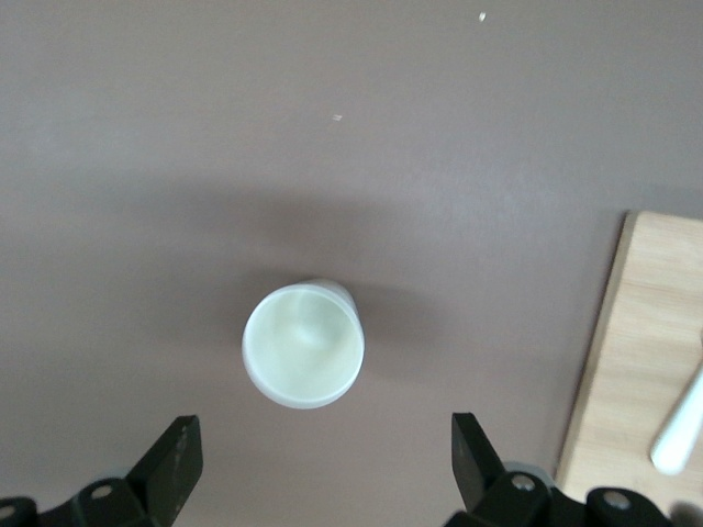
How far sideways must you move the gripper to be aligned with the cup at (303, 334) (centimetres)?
From here, 2.8 cm to the left.
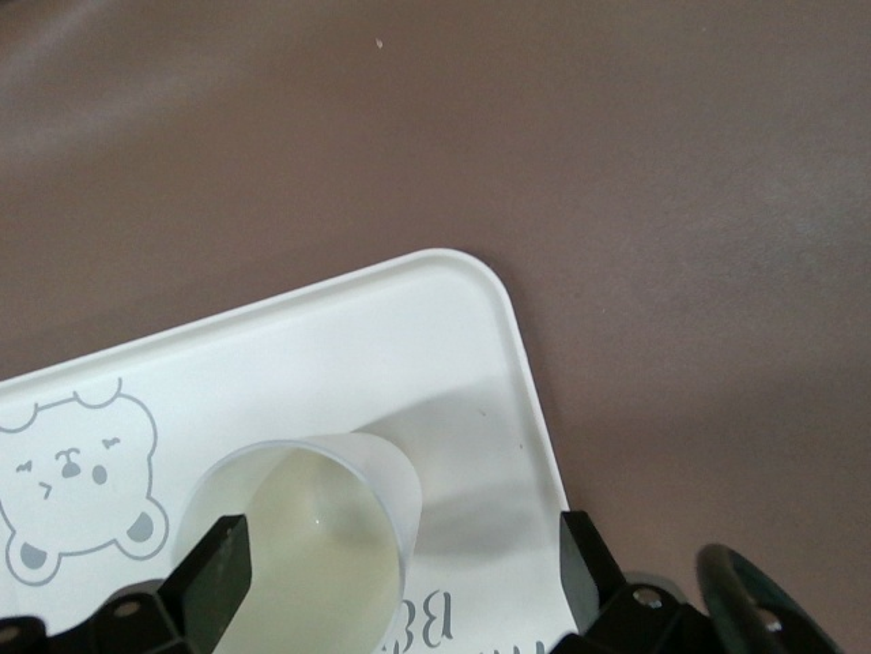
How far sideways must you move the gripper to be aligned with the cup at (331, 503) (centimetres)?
From here, 3.8 cm to the left.
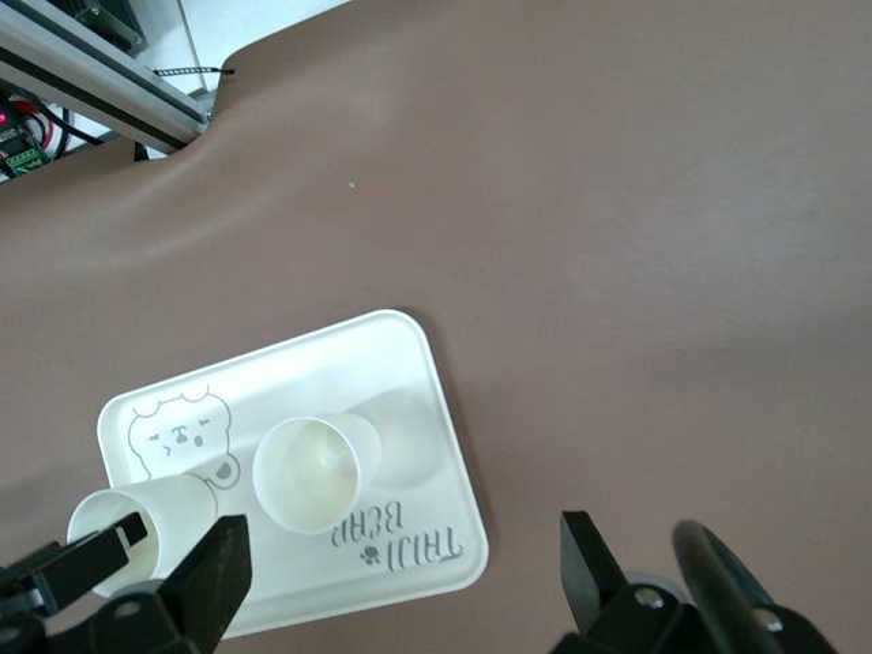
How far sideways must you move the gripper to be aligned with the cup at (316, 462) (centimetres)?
From here, 8.7 cm to the left.
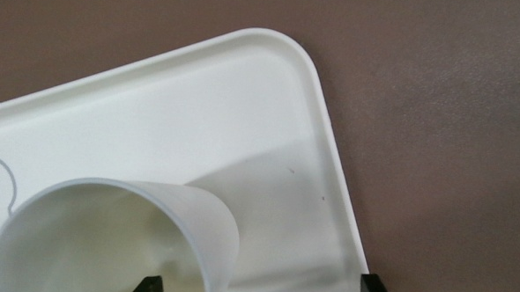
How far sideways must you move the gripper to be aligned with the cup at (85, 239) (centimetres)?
From here, 8.0 cm to the left.
